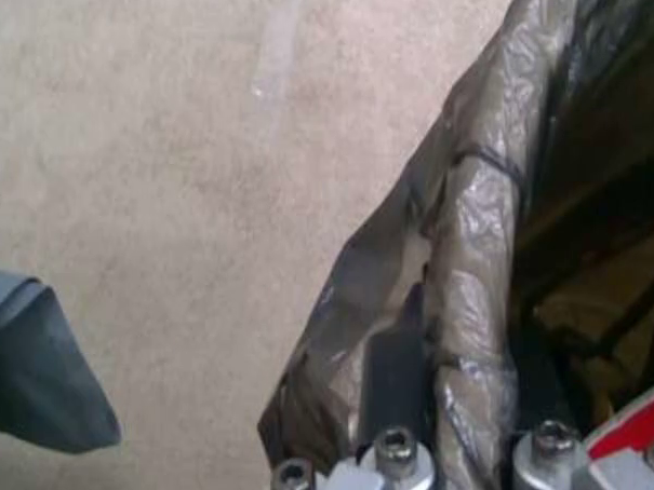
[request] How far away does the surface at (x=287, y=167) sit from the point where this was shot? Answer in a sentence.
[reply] I'd say 0.645 meters.
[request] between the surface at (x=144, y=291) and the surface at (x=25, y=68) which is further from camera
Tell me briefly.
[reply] Probably the surface at (x=25, y=68).
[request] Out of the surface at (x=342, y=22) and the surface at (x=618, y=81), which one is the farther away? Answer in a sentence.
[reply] The farther one is the surface at (x=342, y=22).
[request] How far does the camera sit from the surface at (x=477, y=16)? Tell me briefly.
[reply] Maybe 0.734 meters.
